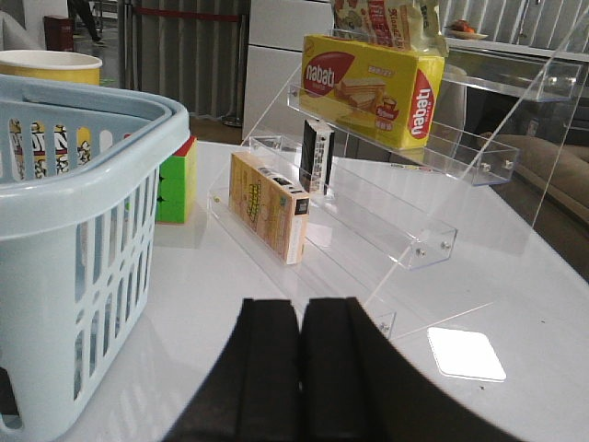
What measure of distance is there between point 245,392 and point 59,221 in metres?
0.15

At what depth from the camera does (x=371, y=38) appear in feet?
1.74

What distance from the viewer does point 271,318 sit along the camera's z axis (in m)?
0.10

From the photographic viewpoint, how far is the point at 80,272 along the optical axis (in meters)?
0.25

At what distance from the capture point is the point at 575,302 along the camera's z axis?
20.11 inches

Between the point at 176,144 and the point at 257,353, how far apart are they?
243mm

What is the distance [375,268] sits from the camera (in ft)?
1.72

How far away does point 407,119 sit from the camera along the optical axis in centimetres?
44.4

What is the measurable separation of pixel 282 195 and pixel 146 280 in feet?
0.55

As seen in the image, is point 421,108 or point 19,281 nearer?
point 19,281

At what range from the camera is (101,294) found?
0.28 metres

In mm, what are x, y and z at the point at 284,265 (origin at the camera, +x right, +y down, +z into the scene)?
(-8, 62, 506)

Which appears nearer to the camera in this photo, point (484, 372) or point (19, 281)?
point (19, 281)

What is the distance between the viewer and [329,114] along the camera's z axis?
1.787 ft

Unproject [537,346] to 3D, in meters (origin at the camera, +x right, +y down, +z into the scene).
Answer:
(0.231, 0.128, 0.430)

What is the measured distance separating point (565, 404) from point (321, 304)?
35.9 cm

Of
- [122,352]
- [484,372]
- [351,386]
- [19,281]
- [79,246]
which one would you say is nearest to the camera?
[351,386]

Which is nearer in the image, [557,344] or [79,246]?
[79,246]

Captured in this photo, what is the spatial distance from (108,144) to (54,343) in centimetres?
18.5

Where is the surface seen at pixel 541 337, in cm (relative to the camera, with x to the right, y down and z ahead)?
(24.3, 12.4, 44.5)

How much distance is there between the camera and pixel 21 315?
22.1 cm

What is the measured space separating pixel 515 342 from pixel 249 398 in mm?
428

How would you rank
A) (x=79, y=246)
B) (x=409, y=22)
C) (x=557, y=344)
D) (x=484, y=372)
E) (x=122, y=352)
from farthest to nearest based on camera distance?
(x=409, y=22) > (x=557, y=344) > (x=484, y=372) > (x=122, y=352) > (x=79, y=246)
